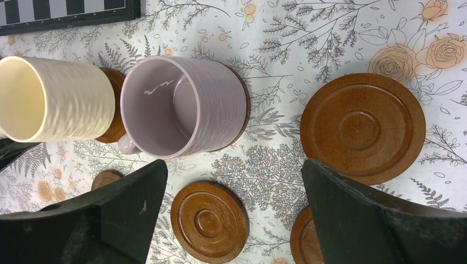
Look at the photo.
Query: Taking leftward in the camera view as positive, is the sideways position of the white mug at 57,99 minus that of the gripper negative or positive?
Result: Positive.
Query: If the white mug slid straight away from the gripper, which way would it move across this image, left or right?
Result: Left.
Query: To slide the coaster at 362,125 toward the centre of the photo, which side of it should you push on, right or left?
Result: Right.
